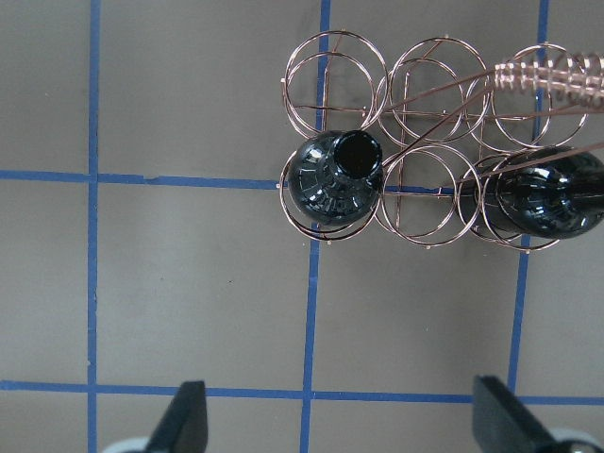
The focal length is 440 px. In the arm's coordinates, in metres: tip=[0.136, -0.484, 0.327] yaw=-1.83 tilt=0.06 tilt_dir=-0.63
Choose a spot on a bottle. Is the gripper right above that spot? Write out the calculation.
Bottle: at (336, 174)
Where the gripper would land: (310, 266)
Gap right in the picture ≈ 0.008 m
Gap up in the picture ≈ 0.083 m
Picture right, in the arm's axes = (cos(yaw), sin(yaw)) = (cos(-1.83), sin(-1.83)) = (-0.256, -0.967)
Picture up, in the arm's axes = (-sin(yaw), cos(yaw)) = (0.967, -0.256)
Move = gap right * picture right + gap up * picture up = 0.008 * (-0.256, -0.967) + 0.083 * (0.967, -0.256) = (0.078, -0.029) m
New position = tip + move = (0.136, -0.484) + (0.078, -0.029) = (0.214, -0.513) m
Length of the move = sqrt(0.078^2 + (-0.029)^2) = 0.083 m
Lined up (within 0.02 m)? 0.083 >= 0.02, so no
